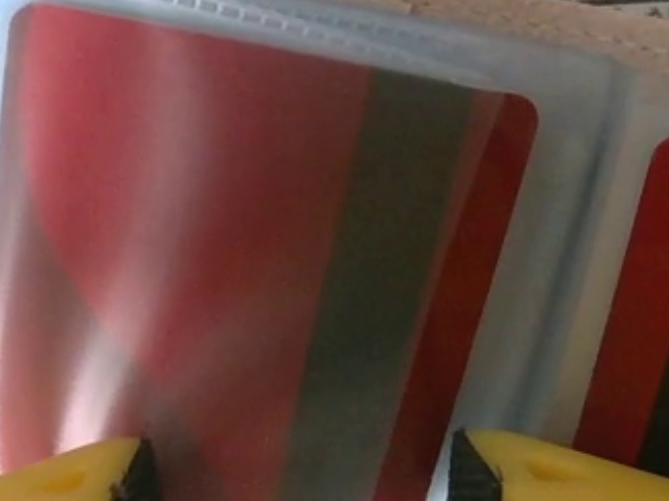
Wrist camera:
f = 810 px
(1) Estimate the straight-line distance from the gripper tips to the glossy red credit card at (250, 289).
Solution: Approximately 0.023 meters.
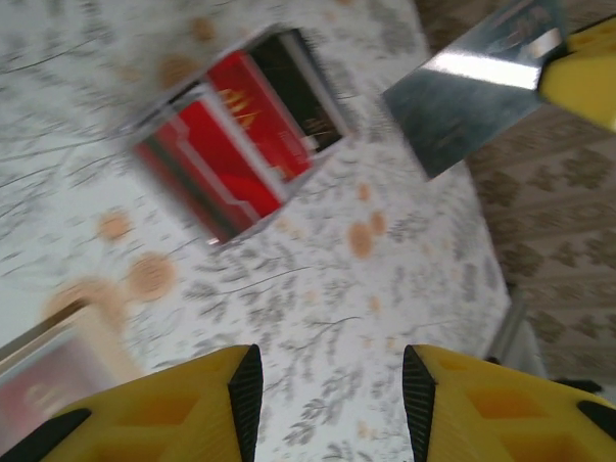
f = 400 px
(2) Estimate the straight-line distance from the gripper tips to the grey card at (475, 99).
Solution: Approximately 0.142 meters.
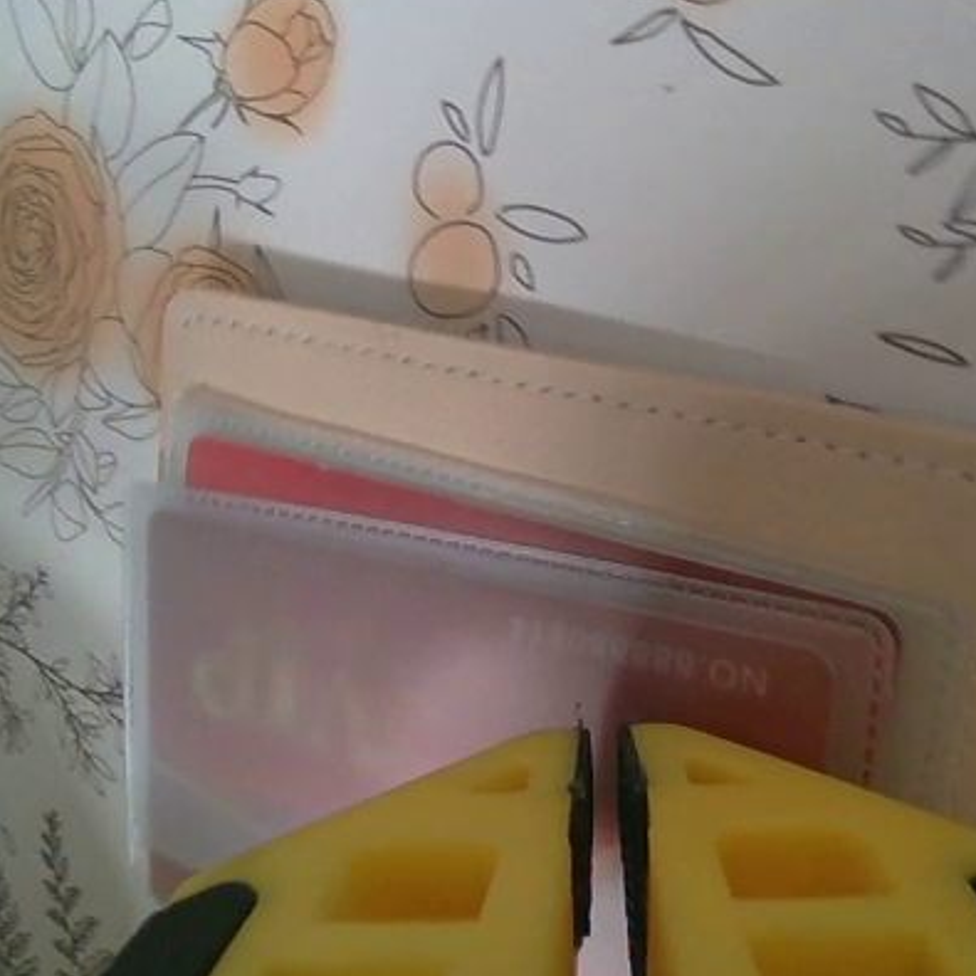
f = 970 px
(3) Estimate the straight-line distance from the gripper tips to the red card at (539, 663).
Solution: Approximately 0.013 meters.
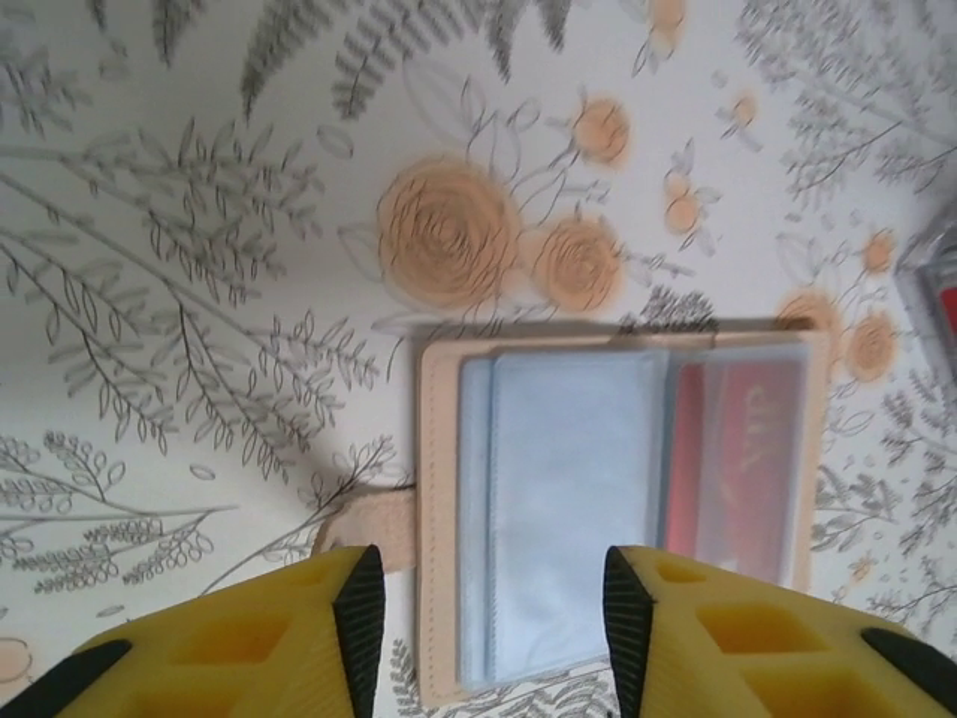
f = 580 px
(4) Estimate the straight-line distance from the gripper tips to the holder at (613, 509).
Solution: Approximately 0.095 meters.
